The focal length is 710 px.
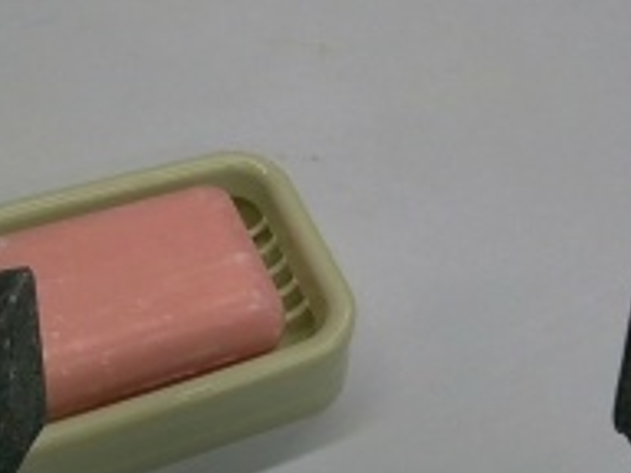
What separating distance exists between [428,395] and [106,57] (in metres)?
0.200

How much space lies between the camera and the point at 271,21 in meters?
0.340

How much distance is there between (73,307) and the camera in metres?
0.180

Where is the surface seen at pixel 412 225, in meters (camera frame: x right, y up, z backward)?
(0.036, 0.004, -0.271)

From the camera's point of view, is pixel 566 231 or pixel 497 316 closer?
pixel 497 316

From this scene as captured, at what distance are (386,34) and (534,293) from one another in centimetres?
15.0

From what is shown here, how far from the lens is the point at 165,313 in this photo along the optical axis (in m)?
0.183

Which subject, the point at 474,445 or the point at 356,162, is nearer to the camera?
the point at 474,445

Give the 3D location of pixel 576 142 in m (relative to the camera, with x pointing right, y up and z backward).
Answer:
(0.109, 0.039, -0.312)

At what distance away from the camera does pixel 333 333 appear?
0.655 ft

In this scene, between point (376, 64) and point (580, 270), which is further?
point (376, 64)

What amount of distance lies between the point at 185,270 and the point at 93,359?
0.112 ft

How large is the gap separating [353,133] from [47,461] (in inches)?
7.11

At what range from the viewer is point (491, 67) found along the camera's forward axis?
337 mm

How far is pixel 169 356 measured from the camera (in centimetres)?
18.2

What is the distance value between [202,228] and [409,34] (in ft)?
0.621

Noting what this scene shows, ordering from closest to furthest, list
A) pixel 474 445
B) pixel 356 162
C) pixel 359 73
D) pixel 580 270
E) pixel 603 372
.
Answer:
pixel 474 445 → pixel 603 372 → pixel 580 270 → pixel 356 162 → pixel 359 73

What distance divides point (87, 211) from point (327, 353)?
8.9 centimetres

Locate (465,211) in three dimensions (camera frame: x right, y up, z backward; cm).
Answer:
(5.7, 0.9, -27.9)

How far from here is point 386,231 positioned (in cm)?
26.8

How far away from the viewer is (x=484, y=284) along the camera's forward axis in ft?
0.848

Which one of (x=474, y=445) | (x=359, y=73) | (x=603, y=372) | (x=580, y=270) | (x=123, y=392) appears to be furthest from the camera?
(x=359, y=73)

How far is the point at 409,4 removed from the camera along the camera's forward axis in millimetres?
362
